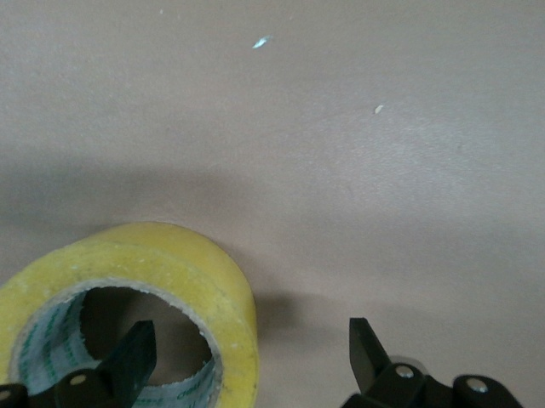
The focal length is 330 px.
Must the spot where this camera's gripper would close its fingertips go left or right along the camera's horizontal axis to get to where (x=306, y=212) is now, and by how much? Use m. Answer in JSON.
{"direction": "right", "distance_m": 0.027}

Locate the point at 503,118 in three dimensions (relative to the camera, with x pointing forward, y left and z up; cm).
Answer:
(16.9, -11.9, 4.5)

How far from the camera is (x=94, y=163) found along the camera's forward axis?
0.16 metres

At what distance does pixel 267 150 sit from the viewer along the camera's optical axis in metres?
0.16

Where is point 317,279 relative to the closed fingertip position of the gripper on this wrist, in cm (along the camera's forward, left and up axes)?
(1.0, -3.3, 2.1)

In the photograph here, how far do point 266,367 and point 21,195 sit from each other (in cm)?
15.2

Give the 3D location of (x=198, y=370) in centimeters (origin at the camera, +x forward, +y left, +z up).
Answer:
(17.6, 4.1, -8.9)

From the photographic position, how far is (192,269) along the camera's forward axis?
12.2cm

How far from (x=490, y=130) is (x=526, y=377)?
14.3 cm

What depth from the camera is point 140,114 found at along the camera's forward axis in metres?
0.16

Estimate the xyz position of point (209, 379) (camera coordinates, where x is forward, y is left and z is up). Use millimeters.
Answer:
(156, 31, -83)

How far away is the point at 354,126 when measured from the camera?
0.543 feet

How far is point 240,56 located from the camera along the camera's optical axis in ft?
0.52

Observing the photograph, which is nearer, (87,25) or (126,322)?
(87,25)

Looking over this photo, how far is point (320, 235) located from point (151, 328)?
9.1 centimetres

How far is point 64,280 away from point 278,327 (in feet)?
0.34

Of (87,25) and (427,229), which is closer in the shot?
(87,25)

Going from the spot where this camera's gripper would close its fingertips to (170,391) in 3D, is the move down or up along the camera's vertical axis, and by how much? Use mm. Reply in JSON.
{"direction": "down", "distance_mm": 38}

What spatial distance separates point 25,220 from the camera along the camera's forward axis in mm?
160

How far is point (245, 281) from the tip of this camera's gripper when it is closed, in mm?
22

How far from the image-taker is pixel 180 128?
16.0 centimetres

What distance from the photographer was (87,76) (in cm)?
15.3

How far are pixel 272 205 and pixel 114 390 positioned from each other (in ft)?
0.33
